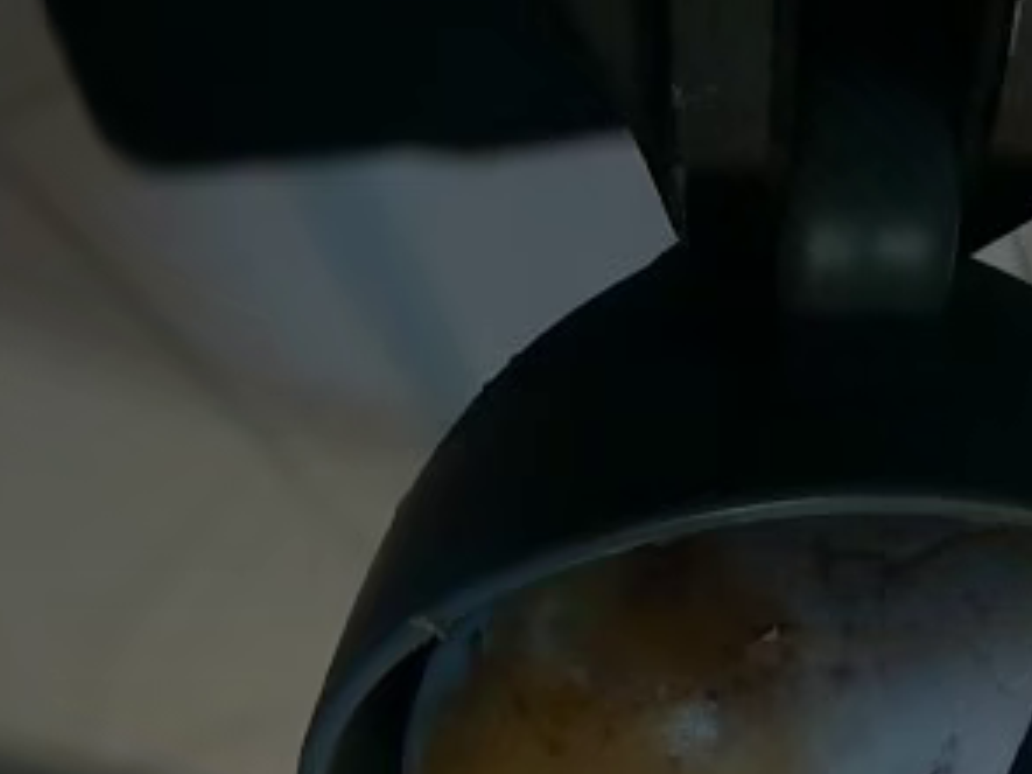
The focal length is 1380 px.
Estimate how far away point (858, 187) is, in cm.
8.3
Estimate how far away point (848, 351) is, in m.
0.089
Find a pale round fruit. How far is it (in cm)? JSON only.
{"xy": [704, 754], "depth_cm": 10.9}
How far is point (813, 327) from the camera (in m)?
0.090
